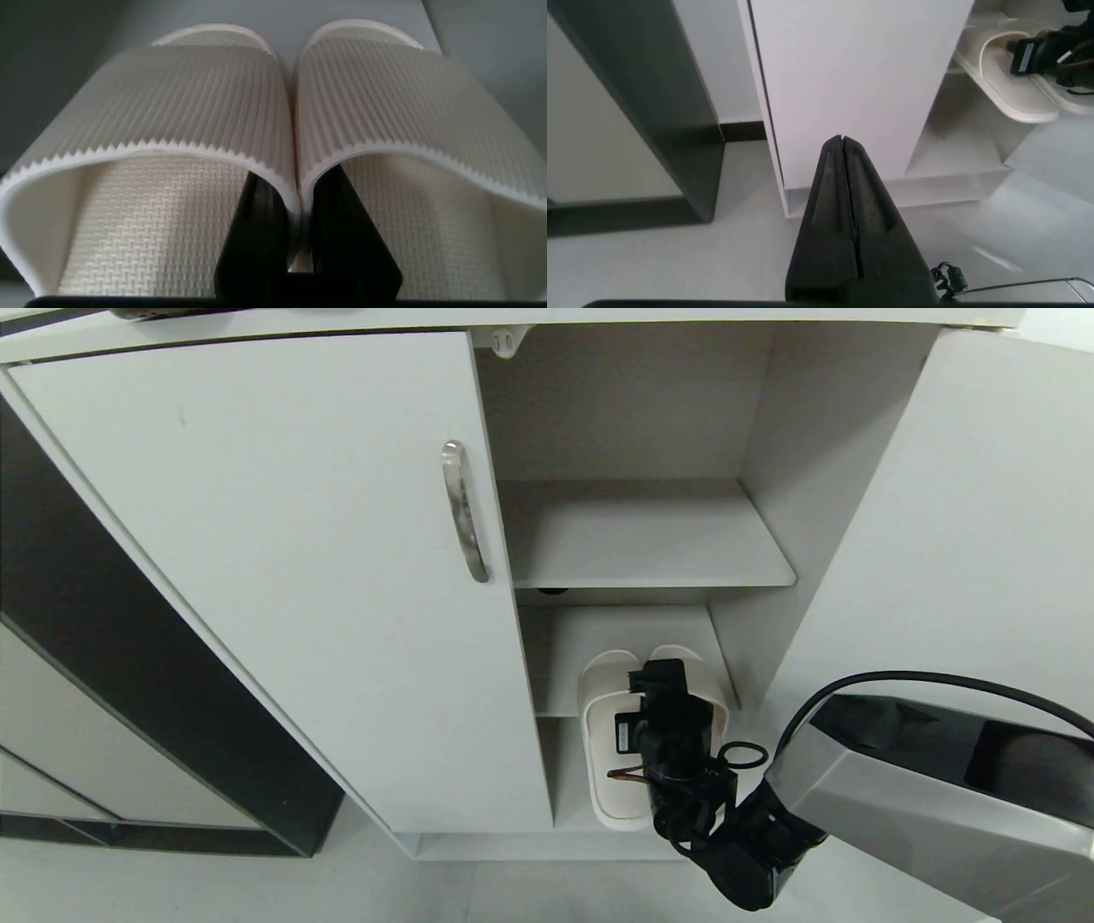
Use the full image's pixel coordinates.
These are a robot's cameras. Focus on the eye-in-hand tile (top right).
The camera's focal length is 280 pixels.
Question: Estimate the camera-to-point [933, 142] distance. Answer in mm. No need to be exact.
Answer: 528 mm

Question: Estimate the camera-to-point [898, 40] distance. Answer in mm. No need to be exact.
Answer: 295 mm

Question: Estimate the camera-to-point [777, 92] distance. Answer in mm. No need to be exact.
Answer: 329 mm

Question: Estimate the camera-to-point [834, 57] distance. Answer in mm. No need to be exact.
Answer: 302 mm

